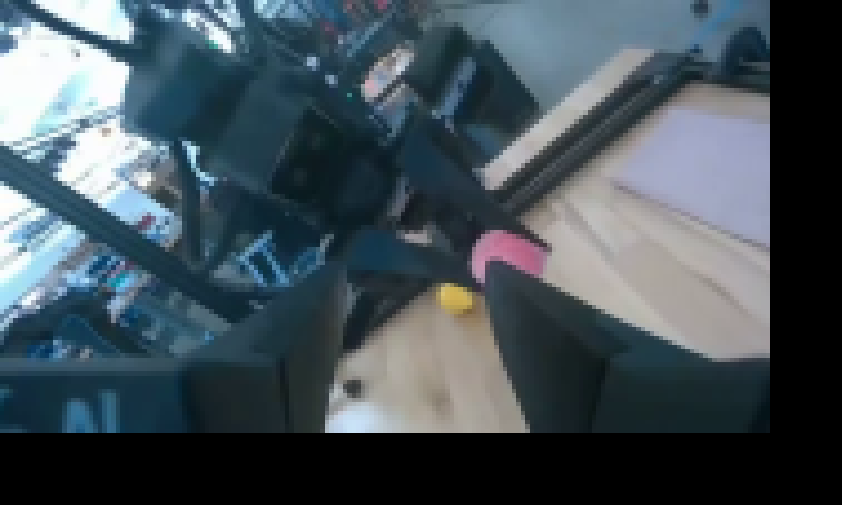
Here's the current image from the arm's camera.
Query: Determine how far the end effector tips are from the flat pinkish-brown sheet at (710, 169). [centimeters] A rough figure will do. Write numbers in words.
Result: Forty-four centimetres
